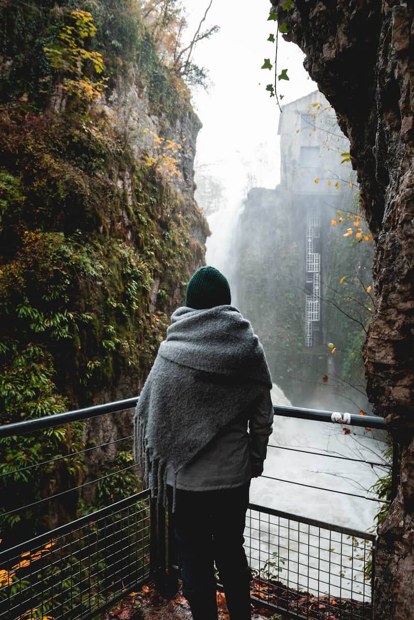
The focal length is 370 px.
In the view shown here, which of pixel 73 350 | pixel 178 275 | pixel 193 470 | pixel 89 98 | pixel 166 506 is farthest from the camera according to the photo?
pixel 178 275

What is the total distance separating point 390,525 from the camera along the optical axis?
1.75m

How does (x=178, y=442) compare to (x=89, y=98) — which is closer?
(x=178, y=442)

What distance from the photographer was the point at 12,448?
432 centimetres

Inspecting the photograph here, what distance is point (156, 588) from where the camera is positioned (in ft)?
7.77

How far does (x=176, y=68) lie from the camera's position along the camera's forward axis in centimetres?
1250

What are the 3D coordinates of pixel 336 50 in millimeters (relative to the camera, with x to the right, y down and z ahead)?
(759, -1523, 2170)

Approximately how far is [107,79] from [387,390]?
29.2 feet

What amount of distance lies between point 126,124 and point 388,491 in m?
8.97

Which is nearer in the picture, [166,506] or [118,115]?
[166,506]

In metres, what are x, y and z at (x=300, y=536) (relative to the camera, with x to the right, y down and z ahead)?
(2.15, 5.20, 8.49)

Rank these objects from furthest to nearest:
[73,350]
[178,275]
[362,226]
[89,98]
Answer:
[362,226], [178,275], [89,98], [73,350]

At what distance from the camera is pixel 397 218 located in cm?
163

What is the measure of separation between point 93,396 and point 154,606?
13.1ft

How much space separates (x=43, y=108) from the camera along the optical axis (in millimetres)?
6949

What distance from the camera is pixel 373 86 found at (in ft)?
6.98

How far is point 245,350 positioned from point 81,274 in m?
5.02

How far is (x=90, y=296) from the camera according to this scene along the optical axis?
6.10 m

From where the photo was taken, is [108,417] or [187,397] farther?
[108,417]

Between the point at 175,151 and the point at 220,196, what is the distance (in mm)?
27435

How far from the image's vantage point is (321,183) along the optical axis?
2623 cm

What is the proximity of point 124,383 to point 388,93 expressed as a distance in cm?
592

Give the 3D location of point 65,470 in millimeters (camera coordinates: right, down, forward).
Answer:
(-1834, 2097, 4820)
